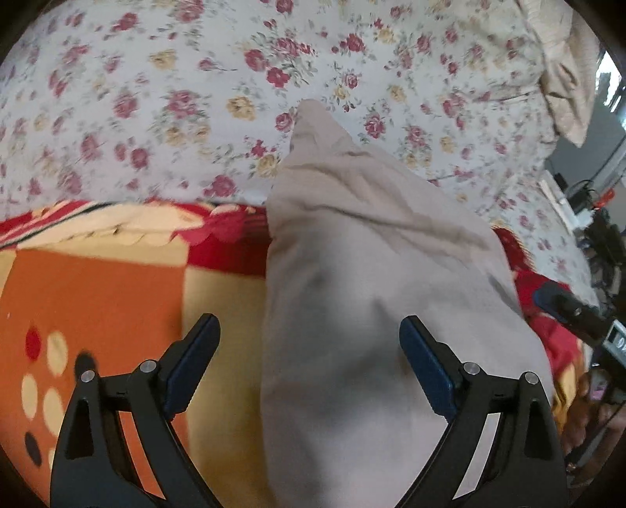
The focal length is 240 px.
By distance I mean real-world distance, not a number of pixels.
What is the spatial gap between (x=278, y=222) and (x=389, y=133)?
0.556ft

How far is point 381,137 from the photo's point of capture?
24.1 centimetres

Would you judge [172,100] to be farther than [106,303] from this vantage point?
Yes

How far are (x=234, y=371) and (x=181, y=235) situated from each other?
0.139m

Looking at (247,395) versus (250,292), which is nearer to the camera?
(247,395)

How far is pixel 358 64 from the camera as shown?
20.3 cm

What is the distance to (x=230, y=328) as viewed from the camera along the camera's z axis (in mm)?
168

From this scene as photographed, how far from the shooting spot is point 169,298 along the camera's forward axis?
167 millimetres

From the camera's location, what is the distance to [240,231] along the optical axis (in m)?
0.231

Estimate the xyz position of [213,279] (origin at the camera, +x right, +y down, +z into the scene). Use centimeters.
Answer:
(-8.2, 2.0, 19.1)

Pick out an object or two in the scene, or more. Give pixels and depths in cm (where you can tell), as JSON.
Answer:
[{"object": "floral bedsheet", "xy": [157, 98], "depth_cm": 15.7}, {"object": "beige garment", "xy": [352, 274]}]

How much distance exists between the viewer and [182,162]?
19.6 centimetres

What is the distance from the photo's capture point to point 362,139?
0.775ft

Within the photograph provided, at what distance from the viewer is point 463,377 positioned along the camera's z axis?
0.065 m

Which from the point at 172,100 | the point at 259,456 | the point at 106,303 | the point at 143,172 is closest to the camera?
the point at 259,456

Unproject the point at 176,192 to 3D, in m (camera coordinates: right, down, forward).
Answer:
(-0.136, -0.065, 0.212)

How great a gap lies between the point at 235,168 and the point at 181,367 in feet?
0.627

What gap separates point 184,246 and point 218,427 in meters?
0.159
